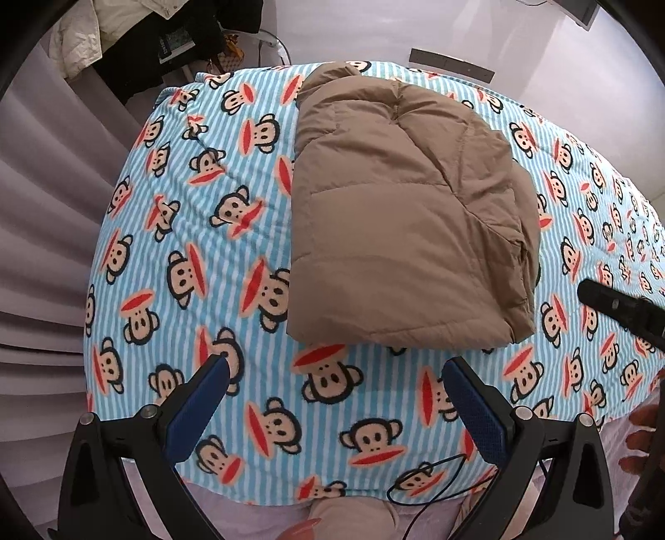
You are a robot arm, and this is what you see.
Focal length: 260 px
dist the blue-striped monkey-print blanket located at (x=200, y=258) to the tan puffer jacket located at (x=399, y=216) in m? Just the number.
Answer: 0.254
What's the camera depth reading for the tan puffer jacket located at (x=399, y=216) in m? Just the number.
Answer: 0.203
which one is more distant the blue-striped monkey-print blanket located at (x=200, y=258) or the point at (x=439, y=108)
Answer: blue-striped monkey-print blanket located at (x=200, y=258)
depth of the point at (x=340, y=454)
I need it in m. Just the number.
Answer: 0.268
Given the point at (x=136, y=170) and the point at (x=254, y=345), return the one closer to the camera.
Answer: point at (x=254, y=345)
camera to the point at (x=524, y=166) distance pls
I need it in m. Just the number.
Answer: 0.345
